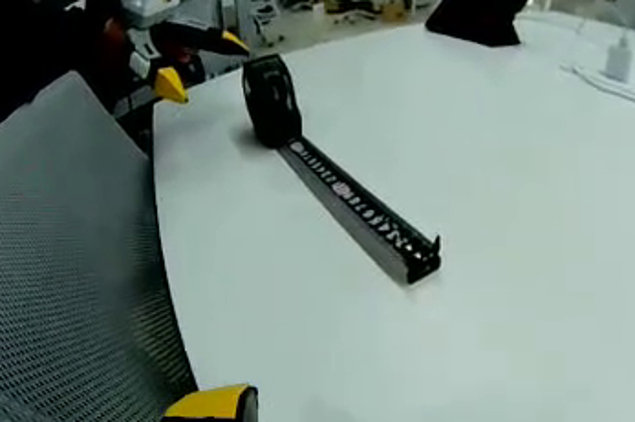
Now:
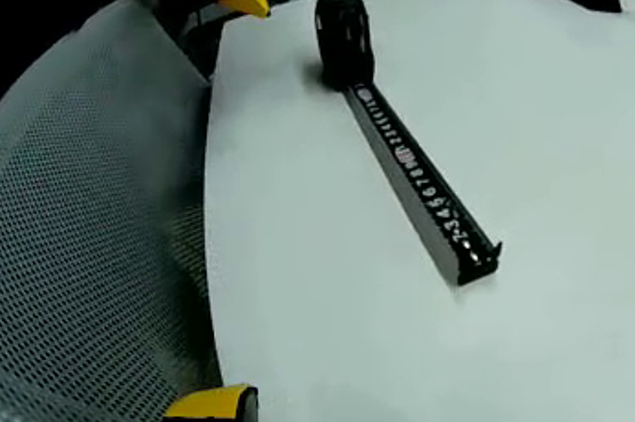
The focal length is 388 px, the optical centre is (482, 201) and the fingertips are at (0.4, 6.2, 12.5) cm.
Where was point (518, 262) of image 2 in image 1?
[461, 259]
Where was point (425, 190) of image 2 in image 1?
[364, 213]
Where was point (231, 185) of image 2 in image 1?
[185, 236]
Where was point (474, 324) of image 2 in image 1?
[428, 318]
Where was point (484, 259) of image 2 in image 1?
[427, 255]
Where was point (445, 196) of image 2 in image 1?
[383, 214]
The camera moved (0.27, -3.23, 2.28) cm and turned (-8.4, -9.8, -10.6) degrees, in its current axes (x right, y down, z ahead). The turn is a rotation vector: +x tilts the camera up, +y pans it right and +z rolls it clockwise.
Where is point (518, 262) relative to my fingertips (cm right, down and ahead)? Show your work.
Match in image 1: (461, 259)
Lens distortion: small
Corrected for the turn = (461, 259) rotated by (8.4, 9.8, 10.6) degrees = (522, 203)
Parallax in y = 203 - 262 = -59 px
Pixels from centre = 203 - 201 = 2 px
Depth = (focal length × move down - pixels from centre × move ahead) / parallax = (388 × (-3.23) - 2 × 2.28) / (-59) = (-1253.24 - 4.56) / (-59) = -1257.8 / (-59) = 21.3 cm
Right of the camera = (x - centre x) × depth / focal length = (518 - 482) × 21.3 / 388 = 2.0 cm
Down from the camera = (y - centre y) × depth / focal length = (262 - 201) × 21.3 / 388 = 3.3 cm
From the fingertips = (right, down, depth) - fingertips = (2.0, 3.3, 21.3) - (0.4, 6.2, 12.5) = (1.6, -2.9, 8.8) cm
Between the fingers? no
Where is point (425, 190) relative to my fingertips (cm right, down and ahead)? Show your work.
Match in image 1: (364, 213)
Lens distortion: small
Corrected for the turn = (364, 213) rotated by (8.4, 9.8, 10.6) degrees = (438, 141)
Parallax in y = 141 - 190 = -49 px
Pixels from centre = 141 - 201 = -60 px
Depth = (focal length × move down - pixels from centre × move ahead) / parallax = (388 × (-3.23) - (-60) × 2.28) / (-49) = (-1253.24 - (-136.8)) / (-49) = -1116.44 / (-49) = 22.8 cm
Right of the camera = (x - centre x) × depth / focal length = (425 - 482) × 22.8 / 388 = -3.3 cm
Down from the camera = (y - centre y) × depth / focal length = (190 - 201) × 22.8 / 388 = -0.6 cm
From the fingertips = (right, down, depth) - fingertips = (-3.3, -0.6, 22.8) - (0.4, 6.2, 12.5) = (-3.7, -6.8, 10.3) cm
Between the fingers? no
